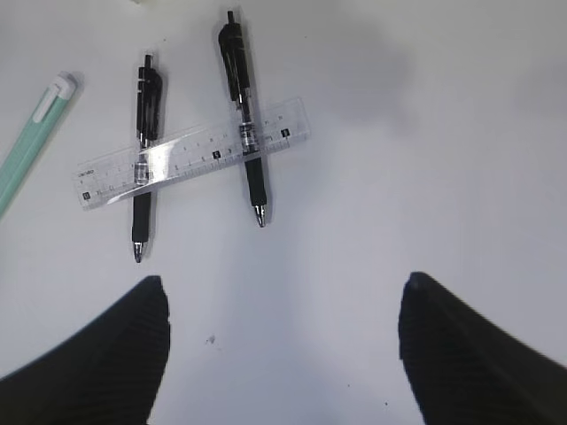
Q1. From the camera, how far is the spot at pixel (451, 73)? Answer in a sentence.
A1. The spot at pixel (451, 73) has a depth from the camera of 0.284 m.

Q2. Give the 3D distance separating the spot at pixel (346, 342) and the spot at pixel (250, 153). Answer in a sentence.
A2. The distance separating the spot at pixel (346, 342) and the spot at pixel (250, 153) is roughly 0.151 m.

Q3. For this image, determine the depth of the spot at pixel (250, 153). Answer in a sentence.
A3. The camera is separated from the spot at pixel (250, 153) by 0.297 m.

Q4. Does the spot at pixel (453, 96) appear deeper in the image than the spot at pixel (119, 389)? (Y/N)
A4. Y

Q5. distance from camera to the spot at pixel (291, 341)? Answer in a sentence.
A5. Seen from the camera, the spot at pixel (291, 341) lies at a depth of 0.318 m.

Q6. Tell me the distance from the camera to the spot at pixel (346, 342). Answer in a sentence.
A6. Along the camera's viewing axis, the spot at pixel (346, 342) is 0.313 m out.

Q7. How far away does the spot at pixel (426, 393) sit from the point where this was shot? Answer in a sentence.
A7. The camera sees the spot at pixel (426, 393) at a depth of 0.102 m.

